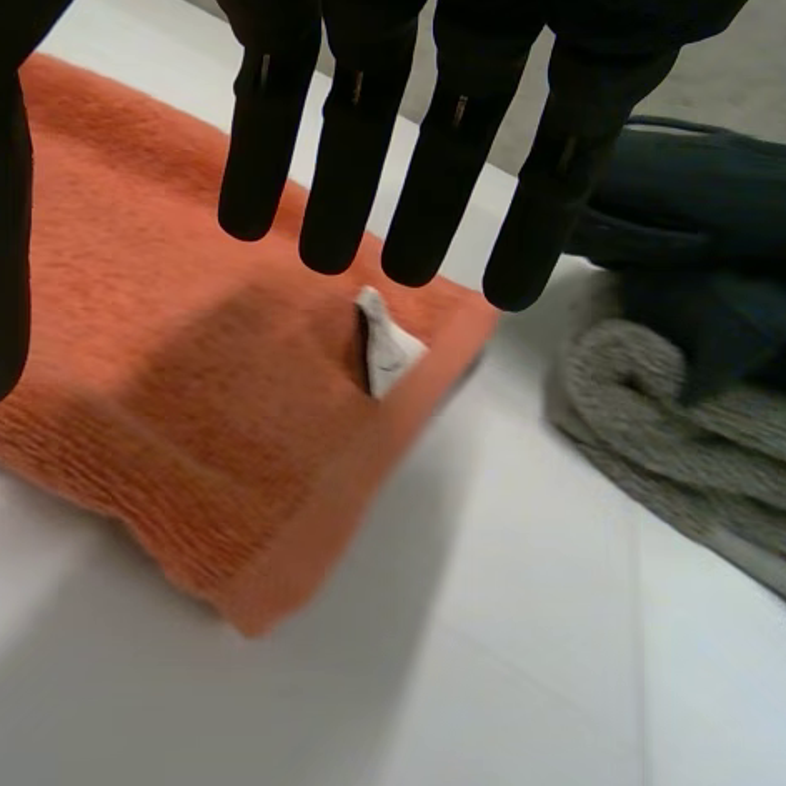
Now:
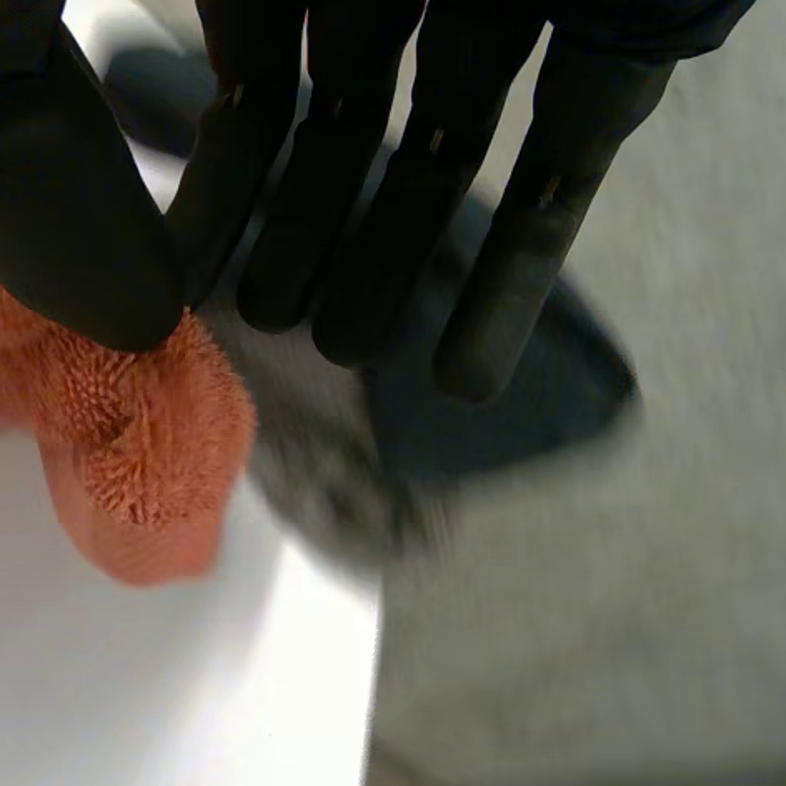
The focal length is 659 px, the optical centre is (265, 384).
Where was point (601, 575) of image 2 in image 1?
out of view
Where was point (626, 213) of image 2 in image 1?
out of view
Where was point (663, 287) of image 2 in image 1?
out of view
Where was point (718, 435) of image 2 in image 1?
out of view
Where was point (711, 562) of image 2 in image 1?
out of view
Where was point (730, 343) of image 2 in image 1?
out of view
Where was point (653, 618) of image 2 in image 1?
out of view
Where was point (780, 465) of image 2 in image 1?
out of view
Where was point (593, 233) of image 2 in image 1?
out of view
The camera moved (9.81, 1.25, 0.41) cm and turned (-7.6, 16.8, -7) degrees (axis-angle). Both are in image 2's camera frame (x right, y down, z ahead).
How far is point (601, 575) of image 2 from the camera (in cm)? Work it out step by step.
In image 1: out of view, so can't triangulate
Depth by eye ≈ 91.7 cm
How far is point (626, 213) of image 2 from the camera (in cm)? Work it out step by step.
In image 1: out of view, so can't triangulate
Depth by eye ≈ 63.6 cm
